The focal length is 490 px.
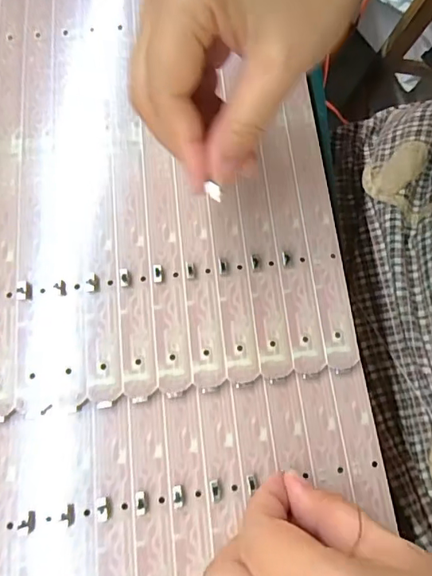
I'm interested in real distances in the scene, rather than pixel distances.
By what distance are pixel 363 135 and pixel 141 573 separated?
0.378 metres

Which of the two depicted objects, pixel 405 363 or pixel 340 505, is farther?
pixel 405 363

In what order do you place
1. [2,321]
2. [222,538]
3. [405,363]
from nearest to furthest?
[222,538]
[2,321]
[405,363]

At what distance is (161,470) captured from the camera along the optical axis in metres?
0.251

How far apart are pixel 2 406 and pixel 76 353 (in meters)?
0.041

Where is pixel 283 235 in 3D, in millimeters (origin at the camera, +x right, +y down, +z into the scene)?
(38, -30, 270)

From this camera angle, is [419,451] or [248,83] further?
[419,451]

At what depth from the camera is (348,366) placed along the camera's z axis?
25.5 cm

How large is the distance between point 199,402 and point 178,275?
6.6 centimetres

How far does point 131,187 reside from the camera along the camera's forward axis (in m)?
0.280

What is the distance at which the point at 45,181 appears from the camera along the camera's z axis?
0.284 meters

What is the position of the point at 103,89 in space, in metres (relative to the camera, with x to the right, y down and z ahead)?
(-0.068, -0.122, 0.297)

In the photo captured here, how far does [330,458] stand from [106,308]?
13.6 cm

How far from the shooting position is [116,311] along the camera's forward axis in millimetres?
265

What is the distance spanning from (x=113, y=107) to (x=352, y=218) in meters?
0.217

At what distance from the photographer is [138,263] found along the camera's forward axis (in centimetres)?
27.0

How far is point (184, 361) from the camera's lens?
0.259 meters

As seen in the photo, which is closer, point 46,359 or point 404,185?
point 46,359

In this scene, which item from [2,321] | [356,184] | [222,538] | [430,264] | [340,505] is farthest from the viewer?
[356,184]

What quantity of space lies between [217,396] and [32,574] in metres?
0.110

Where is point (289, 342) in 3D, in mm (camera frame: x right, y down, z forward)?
(39, 27, 258)

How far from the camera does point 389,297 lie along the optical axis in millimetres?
375

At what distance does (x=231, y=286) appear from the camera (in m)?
0.266
